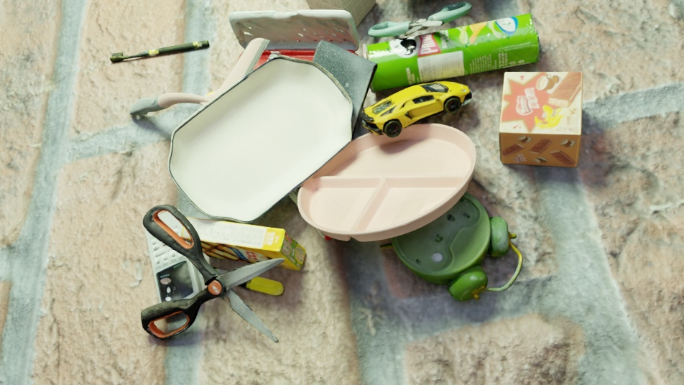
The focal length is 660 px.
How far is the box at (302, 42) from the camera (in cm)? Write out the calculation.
Edges: (237, 39), (358, 34)
True span across the view ~ 18.1 cm
Span in the image = sqrt((358 - 237)**2 + (39 - 34)**2) = 121 px
Distance = focal length * true span / span in the image = 660 * 18.1 / 121 = 98.7 cm
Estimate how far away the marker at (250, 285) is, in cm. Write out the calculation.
Edges: (217, 271), (283, 285)
True span across the view ~ 8.8 cm
Span in the image = sqrt((283 - 217)**2 + (285 - 271)**2) = 67 px
Distance = focal length * true span / span in the image = 660 * 8.8 / 67 = 86.7 cm
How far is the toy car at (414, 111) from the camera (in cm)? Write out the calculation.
Edges: (365, 128), (466, 85)
True span across the view ~ 14.8 cm
Span in the image = sqrt((466 - 365)**2 + (128 - 85)**2) = 110 px
Distance = focal length * true span / span in the image = 660 * 14.8 / 110 = 88.8 cm
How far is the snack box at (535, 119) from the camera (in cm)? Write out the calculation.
Edges: (541, 71), (542, 165)
True span across the view ~ 11.8 cm
Span in the image = sqrt((542 - 541)**2 + (165 - 71)**2) = 94 px
Distance = focal length * true span / span in the image = 660 * 11.8 / 94 = 82.9 cm
